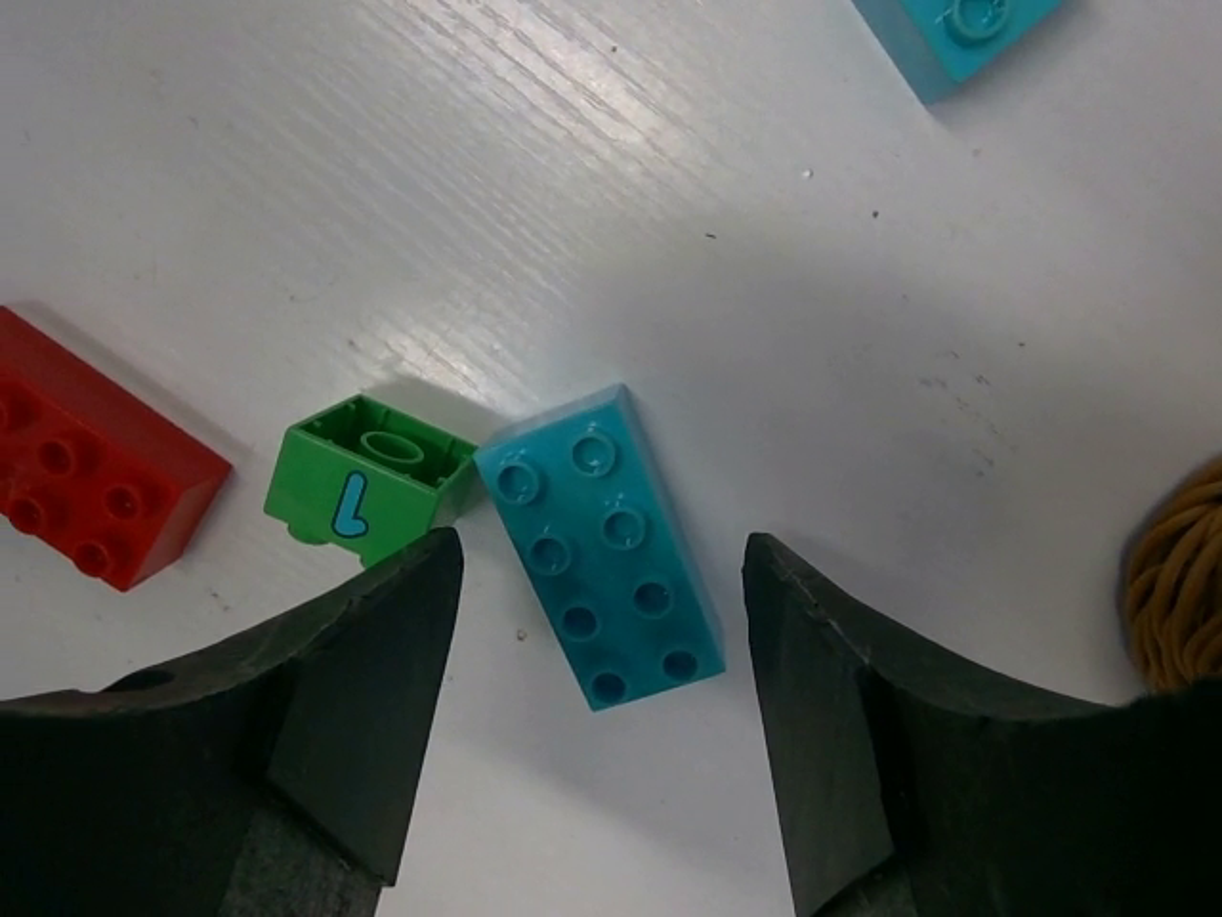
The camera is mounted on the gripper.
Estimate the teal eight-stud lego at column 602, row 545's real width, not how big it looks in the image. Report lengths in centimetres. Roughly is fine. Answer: approximately 3 centimetres
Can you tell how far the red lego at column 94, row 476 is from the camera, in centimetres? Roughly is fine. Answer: approximately 16 centimetres
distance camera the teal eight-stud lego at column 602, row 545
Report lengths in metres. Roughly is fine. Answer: approximately 0.15 metres
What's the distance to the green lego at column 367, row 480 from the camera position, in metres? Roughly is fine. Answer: approximately 0.14 metres
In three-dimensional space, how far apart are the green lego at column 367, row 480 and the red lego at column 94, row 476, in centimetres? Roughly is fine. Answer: approximately 7 centimetres
